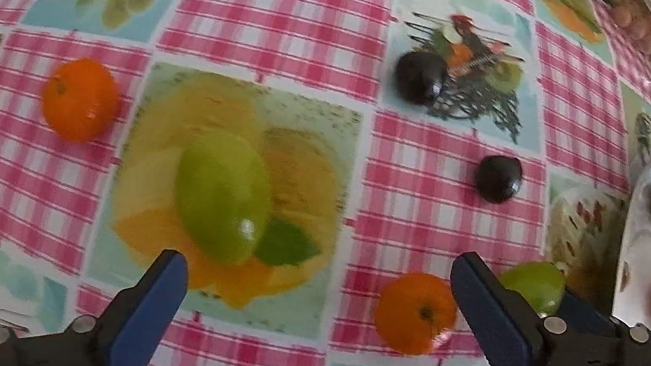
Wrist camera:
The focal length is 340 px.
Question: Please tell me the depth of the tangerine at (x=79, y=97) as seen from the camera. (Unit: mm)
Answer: About 122 millimeters.

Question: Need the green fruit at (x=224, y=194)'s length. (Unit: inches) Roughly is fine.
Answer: About 2 inches.

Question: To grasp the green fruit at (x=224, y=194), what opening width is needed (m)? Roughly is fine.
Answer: About 0.04 meters.

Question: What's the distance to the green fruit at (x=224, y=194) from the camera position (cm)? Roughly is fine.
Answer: About 12 centimeters.

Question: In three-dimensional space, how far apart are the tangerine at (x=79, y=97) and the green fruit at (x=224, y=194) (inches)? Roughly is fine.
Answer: About 3 inches.

